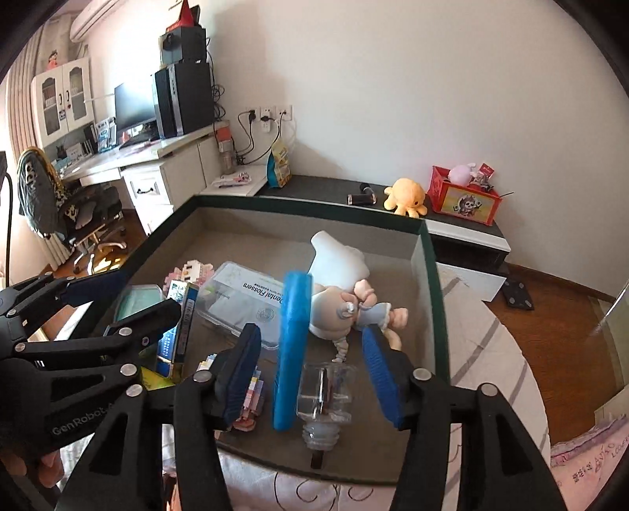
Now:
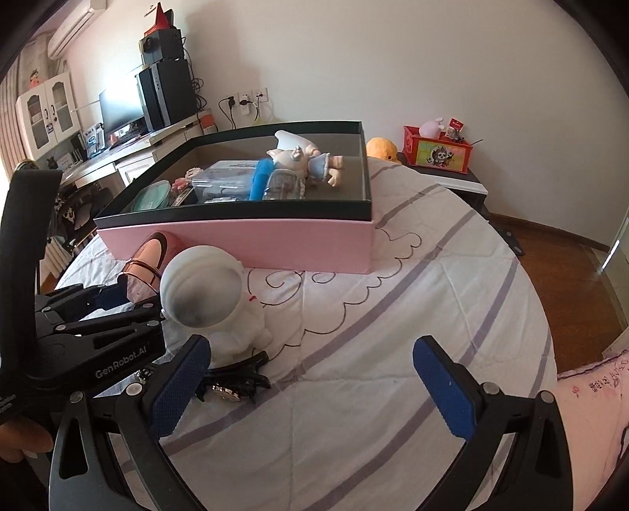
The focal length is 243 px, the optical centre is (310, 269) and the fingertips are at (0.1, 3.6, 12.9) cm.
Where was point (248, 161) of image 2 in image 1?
[270, 281]
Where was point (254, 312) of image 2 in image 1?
out of view
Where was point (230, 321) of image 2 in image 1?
out of view
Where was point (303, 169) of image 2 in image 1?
[351, 323]
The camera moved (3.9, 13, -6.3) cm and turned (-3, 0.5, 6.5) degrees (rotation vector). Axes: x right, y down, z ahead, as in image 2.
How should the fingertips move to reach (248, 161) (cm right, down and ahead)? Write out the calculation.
In image 1: (270, 281)
Lens distortion: too large to triangulate
Depth by eye ≈ 26.2 cm
Right of the camera ≈ -7.3 cm
Down from the camera ≈ -12.8 cm
Offset = (right, down, depth) - fingertips = (-7.3, -12.8, 26.2) - (0.1, 3.6, 12.9) = (-7.4, -16.4, 13.3) cm
Would closing now pinch that exact spot? no
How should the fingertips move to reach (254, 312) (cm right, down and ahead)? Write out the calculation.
In image 1: out of view, so can't triangulate
Depth by eye ≈ 13.9 cm
Right of the camera ≈ -3.3 cm
Down from the camera ≈ 2.6 cm
Offset = (right, down, depth) - fingertips = (-3.3, 2.6, 13.9) - (0.1, 3.6, 12.9) = (-3.4, -1.0, 1.0) cm
Would closing now pinch that exact spot? maybe
